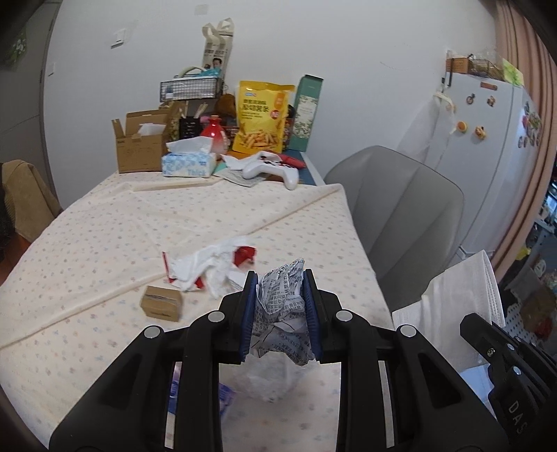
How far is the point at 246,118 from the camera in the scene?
2.368 ft

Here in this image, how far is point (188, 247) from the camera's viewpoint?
12.66 inches

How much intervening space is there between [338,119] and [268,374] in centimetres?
104.3

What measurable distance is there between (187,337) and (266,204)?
387 millimetres

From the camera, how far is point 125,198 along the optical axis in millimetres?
405

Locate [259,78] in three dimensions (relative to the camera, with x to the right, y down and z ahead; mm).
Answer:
(-85, -655, 813)

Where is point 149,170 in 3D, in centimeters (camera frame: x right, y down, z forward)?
(-37.9, -15.6, 53.9)

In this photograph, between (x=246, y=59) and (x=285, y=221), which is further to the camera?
(x=246, y=59)

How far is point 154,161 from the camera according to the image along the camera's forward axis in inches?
20.88

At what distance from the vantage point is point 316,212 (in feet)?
1.595

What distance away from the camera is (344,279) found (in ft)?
1.053

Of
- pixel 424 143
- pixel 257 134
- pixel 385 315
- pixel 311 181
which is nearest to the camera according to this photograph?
pixel 385 315

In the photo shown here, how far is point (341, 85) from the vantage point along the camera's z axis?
0.835m

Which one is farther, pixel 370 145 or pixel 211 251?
pixel 370 145

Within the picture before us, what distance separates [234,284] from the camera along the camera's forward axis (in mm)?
257

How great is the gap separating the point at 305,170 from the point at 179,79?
2.118ft

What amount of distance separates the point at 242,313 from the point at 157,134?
600mm

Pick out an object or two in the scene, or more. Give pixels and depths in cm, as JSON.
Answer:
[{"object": "crumpled printed paper wad", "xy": [282, 313], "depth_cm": 10.2}, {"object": "small brown box", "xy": [161, 302], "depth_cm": 20.9}, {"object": "table", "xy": [104, 243], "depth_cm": 28.8}]
